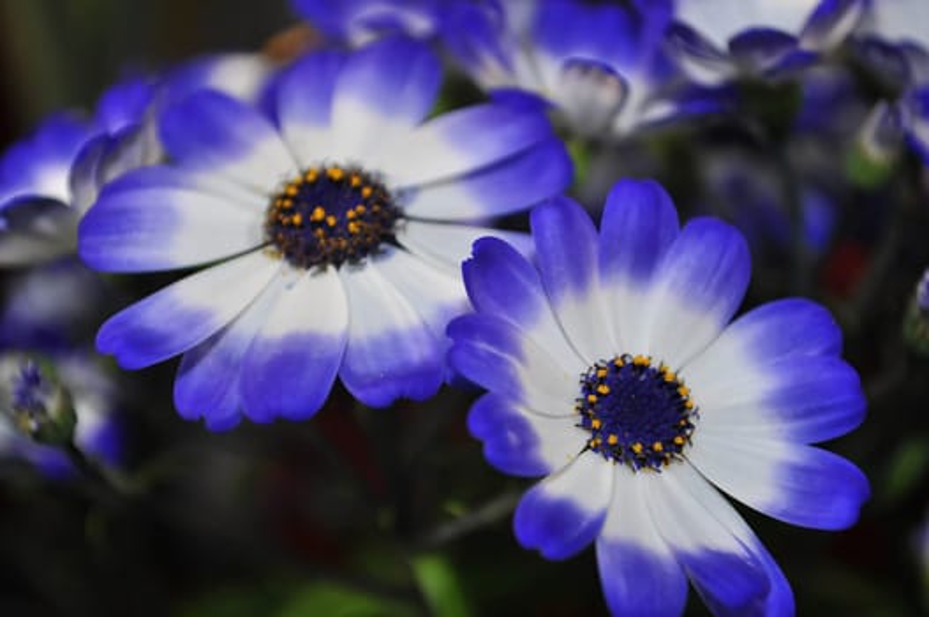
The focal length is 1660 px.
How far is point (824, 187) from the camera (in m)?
0.203
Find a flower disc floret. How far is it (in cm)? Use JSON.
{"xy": [330, 217], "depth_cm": 15.8}
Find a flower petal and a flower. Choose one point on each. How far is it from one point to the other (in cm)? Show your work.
Flower petal: pixel (164, 230), depth ≈ 15.7 cm
Flower: pixel (312, 233), depth ≈ 15.9 cm
Difference in the image plane ≈ 1.4 cm
Depth difference = 15.9 - 15.7 = 0.2 cm
Distance = √(difference in the image plane² + depth difference²) = √(1.4² + 0.2²) = 1.4 cm
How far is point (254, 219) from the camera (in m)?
0.162
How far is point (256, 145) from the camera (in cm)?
16.6
